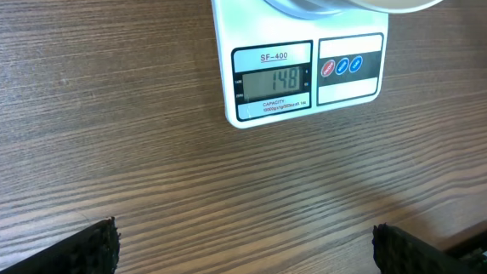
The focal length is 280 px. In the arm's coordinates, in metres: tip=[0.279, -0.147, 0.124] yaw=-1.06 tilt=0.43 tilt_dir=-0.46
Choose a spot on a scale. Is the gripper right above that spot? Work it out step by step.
Scale: at (302, 49)
Spot straight below the gripper: (191, 145)
Gap right in the picture ≈ 0.084 m
Gap up in the picture ≈ 0.074 m
Picture right, in the arm's axes = (cos(yaw), sin(yaw)) = (cos(-1.06), sin(-1.06)) = (0.489, -0.872)
Picture up, in the arm's axes = (-sin(yaw), cos(yaw)) = (0.872, 0.489)
Move = gap right · picture right + gap up · picture up = 0.084 · (0.489, -0.872) + 0.074 · (0.872, 0.489) = (0.106, -0.037) m
Goal = tip + move = (0.279, -0.147) + (0.106, -0.037) = (0.385, -0.184) m
Distance to move = √(0.106² + (-0.037)²) = 0.112 m
Lined up (within 0.02 m)? 0.112 ≥ 0.02, so no
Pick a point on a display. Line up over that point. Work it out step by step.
Display: at (266, 83)
Spot straight below the gripper: (191, 145)
Gap right in the picture ≈ 0.056 m
Gap up in the picture ≈ 0.049 m
Picture right, in the arm's axes = (cos(yaw), sin(yaw)) = (cos(-1.06), sin(-1.06)) = (0.489, -0.872)
Picture up, in the arm's axes = (-sin(yaw), cos(yaw)) = (0.872, 0.489)
Move = gap right · picture right + gap up · picture up = 0.056 · (0.489, -0.872) + 0.049 · (0.872, 0.489) = (0.070, -0.025) m
Goal = tip + move = (0.279, -0.147) + (0.070, -0.025) = (0.349, -0.172) m
Distance to move = √(0.070² + (-0.025)²) = 0.074 m
Already lined up (within 0.02 m)? 0.074 ≥ 0.02, so no
